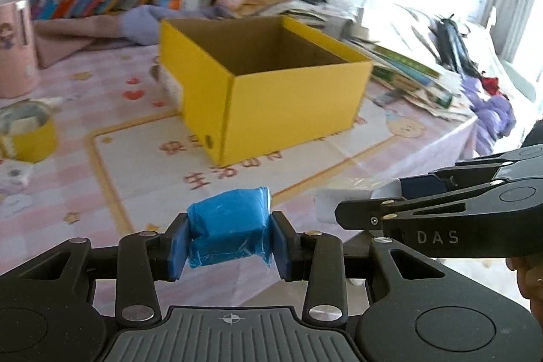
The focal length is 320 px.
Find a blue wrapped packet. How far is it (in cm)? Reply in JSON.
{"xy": [229, 230], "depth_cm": 13.2}
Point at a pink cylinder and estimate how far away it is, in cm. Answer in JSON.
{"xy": [13, 46], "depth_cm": 40.2}
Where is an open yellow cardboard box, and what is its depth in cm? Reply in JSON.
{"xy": [266, 86], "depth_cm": 33.2}
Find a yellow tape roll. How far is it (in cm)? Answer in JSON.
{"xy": [26, 133], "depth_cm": 31.4}
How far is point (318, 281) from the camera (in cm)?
7.2
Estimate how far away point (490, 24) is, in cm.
235.8
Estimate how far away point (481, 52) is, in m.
1.870
